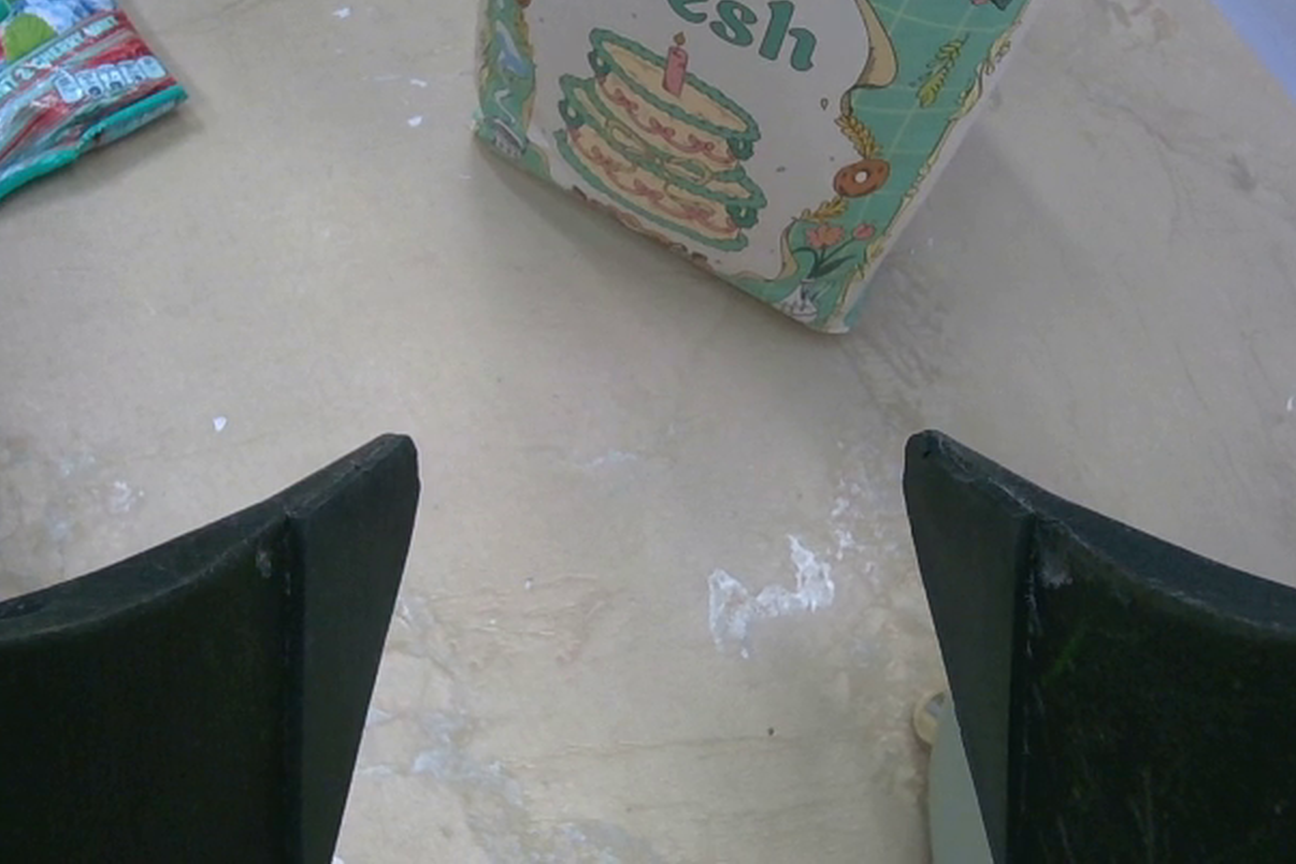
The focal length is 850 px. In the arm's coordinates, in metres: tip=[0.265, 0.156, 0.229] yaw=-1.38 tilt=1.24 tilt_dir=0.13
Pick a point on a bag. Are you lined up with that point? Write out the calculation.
Bag: pixel (749, 31)
Going straight down, the gripper lands at: (582, 571)
Error right in the picture ~ 0.036 m
Error up in the picture ~ 0.142 m
Picture right, in the arm's axes = (cos(yaw), sin(yaw)) = (cos(-1.38), sin(-1.38)) = (0.190, -0.982)
Picture up, in the arm's axes = (-sin(yaw), cos(yaw)) = (0.982, 0.190)
Move = error right * picture right + error up * picture up = 0.036 * (0.190, -0.982) + 0.142 * (0.982, 0.190) = (0.146, -0.008) m
Target = tip + move = (0.265, 0.156) + (0.146, -0.008) = (0.411, 0.148) m
Distance to move = sqrt(0.146**2 + (-0.008)**2) = 0.146 m
Lined up (within 0.02 m)? 0.146 >= 0.02, so no
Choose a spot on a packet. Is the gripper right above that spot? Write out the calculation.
Packet: pixel (61, 74)
Going straight down, the gripper lands at: (582, 571)
Error right in the picture ~ -0.230 m
Error up in the picture ~ 0.200 m
Picture right, in the arm's axes = (cos(yaw), sin(yaw)) = (cos(-1.38), sin(-1.38)) = (0.190, -0.982)
Picture up, in the arm's axes = (-sin(yaw), cos(yaw)) = (0.982, 0.190)
Move = error right * picture right + error up * picture up = -0.230 * (0.190, -0.982) + 0.200 * (0.982, 0.190) = (0.153, 0.264) m
Target = tip + move = (0.265, 0.156) + (0.153, 0.264) = (0.418, 0.420) m
Distance to move = sqrt(0.153**2 + 0.264**2) = 0.305 m
Lined up (within 0.02 m)? 0.305 >= 0.02, so no
